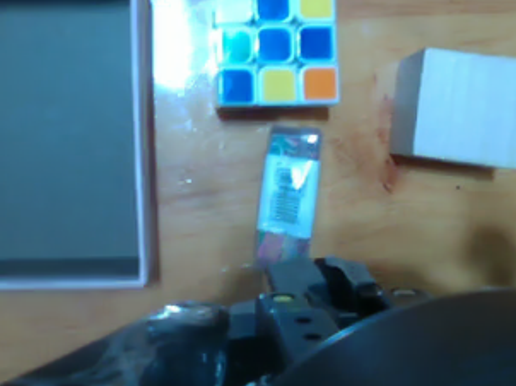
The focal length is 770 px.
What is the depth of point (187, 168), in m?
0.40
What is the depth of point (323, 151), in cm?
40.2
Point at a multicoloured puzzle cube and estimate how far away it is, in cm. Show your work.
Location: (275, 31)
Opposite edges: (214, 48), (336, 44)
Size in pixels = √((336 − 214)² + (48 − 44)²) = 122 px
Actual size ≈ 5.4 cm
Distance from the camera = focal length × actual size / size in pixels = 770 × 5.4 / 122 = 34.1 cm
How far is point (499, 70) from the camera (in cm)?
35.1
